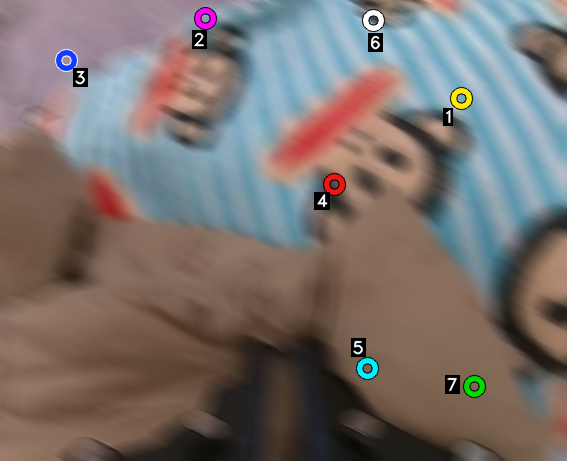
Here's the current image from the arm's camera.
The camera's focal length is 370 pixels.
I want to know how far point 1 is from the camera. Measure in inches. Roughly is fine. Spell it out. Five inches
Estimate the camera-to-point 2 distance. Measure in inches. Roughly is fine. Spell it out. Eight inches
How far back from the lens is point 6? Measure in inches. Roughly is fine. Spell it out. Seven inches
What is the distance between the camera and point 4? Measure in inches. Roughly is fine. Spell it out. Six inches
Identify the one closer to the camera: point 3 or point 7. Point 7
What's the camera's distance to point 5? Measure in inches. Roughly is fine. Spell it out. Four inches
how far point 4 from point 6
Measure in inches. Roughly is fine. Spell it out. Four inches
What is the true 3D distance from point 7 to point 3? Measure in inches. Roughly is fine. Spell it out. Sixteen inches
